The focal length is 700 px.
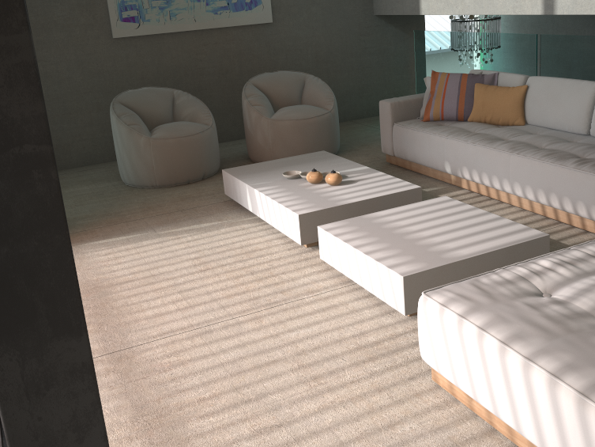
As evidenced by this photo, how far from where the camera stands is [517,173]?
4.61m

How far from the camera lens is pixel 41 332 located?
914 millimetres

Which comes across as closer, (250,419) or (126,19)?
(250,419)

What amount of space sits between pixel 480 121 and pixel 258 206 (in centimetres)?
202

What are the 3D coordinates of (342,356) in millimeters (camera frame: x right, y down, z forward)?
(199, 582, 3097)

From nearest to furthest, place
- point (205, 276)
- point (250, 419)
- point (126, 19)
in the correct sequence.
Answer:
point (250, 419) < point (205, 276) < point (126, 19)

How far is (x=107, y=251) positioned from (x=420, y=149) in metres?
2.56

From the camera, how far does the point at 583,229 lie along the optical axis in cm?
427

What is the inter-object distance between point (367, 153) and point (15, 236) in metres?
5.93

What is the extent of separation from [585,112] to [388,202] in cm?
165

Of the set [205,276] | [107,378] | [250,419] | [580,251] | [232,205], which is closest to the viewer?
[250,419]

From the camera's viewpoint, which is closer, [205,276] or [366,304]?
[366,304]

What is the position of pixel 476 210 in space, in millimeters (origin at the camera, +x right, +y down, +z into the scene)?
(1038, -74, 4024)

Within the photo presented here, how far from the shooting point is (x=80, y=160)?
23.4ft

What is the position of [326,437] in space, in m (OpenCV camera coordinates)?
(0.11, 0.77, 2.56)

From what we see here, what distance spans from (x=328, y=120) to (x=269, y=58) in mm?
1613

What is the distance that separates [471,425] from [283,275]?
1687 millimetres

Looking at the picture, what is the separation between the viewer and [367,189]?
15.2ft

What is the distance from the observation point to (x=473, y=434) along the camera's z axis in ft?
8.19

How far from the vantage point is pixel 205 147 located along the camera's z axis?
6.16 meters

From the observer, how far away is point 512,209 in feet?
15.6

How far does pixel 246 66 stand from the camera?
760 cm

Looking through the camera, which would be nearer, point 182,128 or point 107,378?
point 107,378
